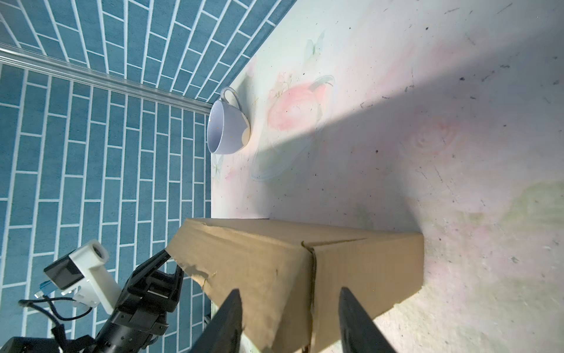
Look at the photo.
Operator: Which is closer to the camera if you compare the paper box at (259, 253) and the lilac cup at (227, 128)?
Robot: Comparing how far the paper box at (259, 253) and the lilac cup at (227, 128) are from the camera, the nearer is the paper box.
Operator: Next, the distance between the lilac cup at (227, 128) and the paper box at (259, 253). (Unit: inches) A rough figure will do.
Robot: The real-world distance between the lilac cup at (227, 128) and the paper box at (259, 253) is approximately 15 in.
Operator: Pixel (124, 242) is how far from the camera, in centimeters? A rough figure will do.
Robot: The camera sees pixel (124, 242) at a depth of 61 cm.
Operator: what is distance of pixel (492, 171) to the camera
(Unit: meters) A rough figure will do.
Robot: The camera is separated from pixel (492, 171) by 0.17 m.
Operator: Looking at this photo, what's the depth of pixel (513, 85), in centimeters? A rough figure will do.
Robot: The camera sees pixel (513, 85) at a depth of 16 cm.
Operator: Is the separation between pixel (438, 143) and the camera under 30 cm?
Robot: yes
